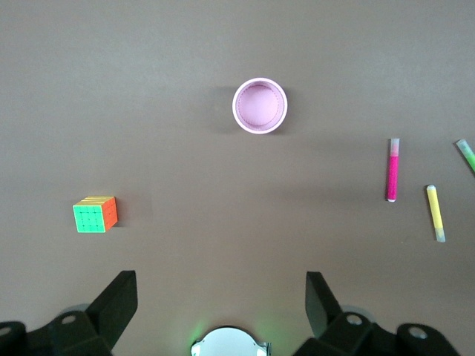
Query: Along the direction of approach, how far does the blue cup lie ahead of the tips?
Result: Blue cup not found
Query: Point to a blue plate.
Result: Not in this picture
